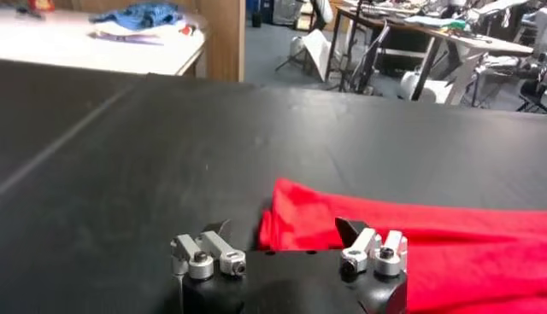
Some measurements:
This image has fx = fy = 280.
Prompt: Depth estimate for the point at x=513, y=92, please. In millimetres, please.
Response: Measured from the camera, the point at x=513, y=92 is 3305 millimetres away.

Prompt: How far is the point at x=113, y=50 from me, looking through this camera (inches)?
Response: The distance between the lens and the point at x=113, y=50 is 26.9 inches.

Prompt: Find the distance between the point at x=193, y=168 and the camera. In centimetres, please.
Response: The z-distance from the camera to the point at x=193, y=168 is 32.7 centimetres.

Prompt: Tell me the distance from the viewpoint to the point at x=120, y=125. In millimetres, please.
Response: The point at x=120, y=125 appears at a camera distance of 390 millimetres.

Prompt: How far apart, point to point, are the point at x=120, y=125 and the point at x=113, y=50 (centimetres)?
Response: The vector from the point at x=120, y=125 to the point at x=113, y=50 has a length of 40.7 centimetres.

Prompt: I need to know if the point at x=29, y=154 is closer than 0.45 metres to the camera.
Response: Yep

